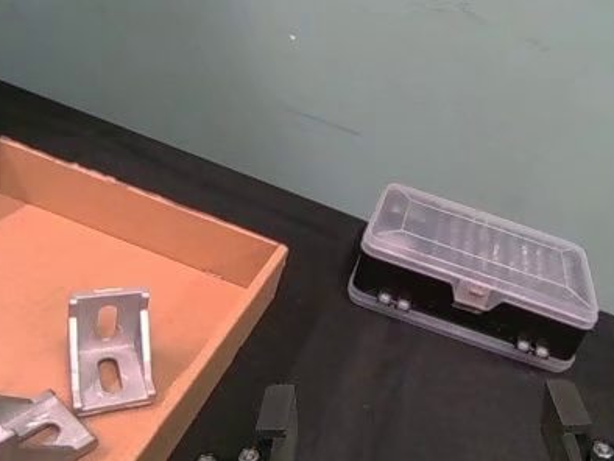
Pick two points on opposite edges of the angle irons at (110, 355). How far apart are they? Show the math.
Actual span ≈ 5.5 cm
Opposite edges: (106, 290), (114, 410)
Span in the image = √((114 - 106)² + (410 - 290)²) = 120 px
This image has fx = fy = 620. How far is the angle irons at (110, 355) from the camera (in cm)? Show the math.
Distance from the camera = focal length × actual span / span in the image = 620 × 5.5 / 120 = 28.4 cm
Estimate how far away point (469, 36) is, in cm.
67.4
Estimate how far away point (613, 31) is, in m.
0.633
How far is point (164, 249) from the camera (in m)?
0.383
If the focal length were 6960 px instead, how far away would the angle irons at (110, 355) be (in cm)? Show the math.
Distance from the camera = focal length × actual span / span in the image = 6960 × 5.5 / 120 = 319.0 cm
